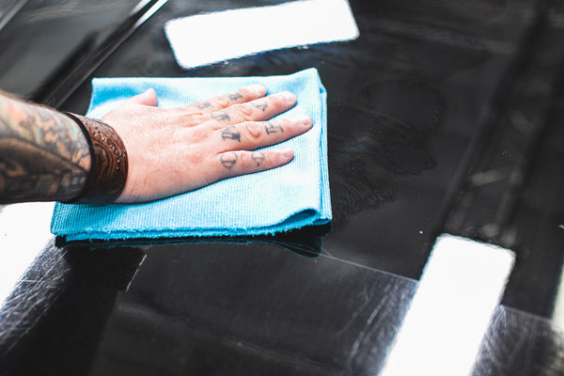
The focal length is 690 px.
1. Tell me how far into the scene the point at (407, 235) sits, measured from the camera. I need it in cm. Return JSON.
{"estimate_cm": 64.7}
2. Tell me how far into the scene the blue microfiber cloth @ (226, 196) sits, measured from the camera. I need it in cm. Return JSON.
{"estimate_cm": 65.7}
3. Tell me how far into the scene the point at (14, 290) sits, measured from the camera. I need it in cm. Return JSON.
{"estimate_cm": 63.8}
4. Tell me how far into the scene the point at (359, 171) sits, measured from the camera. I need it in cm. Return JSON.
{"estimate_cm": 69.6}
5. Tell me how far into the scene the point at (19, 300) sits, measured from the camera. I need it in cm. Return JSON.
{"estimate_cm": 63.0}
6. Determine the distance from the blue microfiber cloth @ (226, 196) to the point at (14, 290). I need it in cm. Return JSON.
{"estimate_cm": 21.3}
